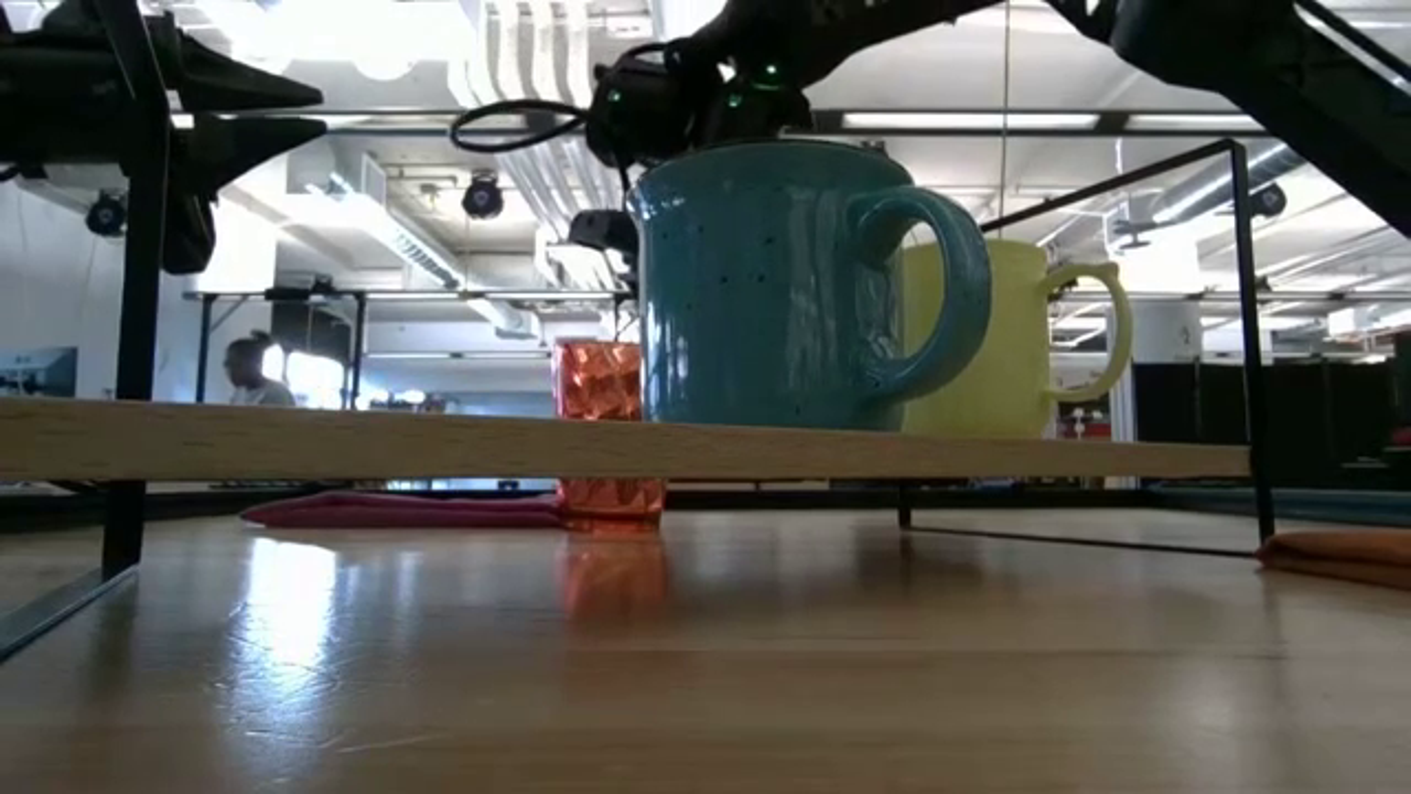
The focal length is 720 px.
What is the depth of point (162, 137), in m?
0.412
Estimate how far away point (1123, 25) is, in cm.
45.0
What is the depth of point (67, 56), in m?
0.367
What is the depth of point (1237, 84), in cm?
42.2
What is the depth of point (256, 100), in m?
0.404
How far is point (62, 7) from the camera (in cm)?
39.7
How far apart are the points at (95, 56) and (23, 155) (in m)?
0.063
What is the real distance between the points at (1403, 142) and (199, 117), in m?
0.672
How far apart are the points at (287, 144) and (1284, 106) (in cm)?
58.1
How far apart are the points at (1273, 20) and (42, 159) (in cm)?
66.9
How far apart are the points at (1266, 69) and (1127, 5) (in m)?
0.087
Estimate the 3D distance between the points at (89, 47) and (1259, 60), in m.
0.639
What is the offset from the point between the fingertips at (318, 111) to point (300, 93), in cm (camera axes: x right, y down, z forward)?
-0.2, -0.4, -1.6
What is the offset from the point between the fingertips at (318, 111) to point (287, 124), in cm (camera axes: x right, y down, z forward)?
-1.8, 0.9, -0.2
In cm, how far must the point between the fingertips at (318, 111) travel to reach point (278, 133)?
2.7
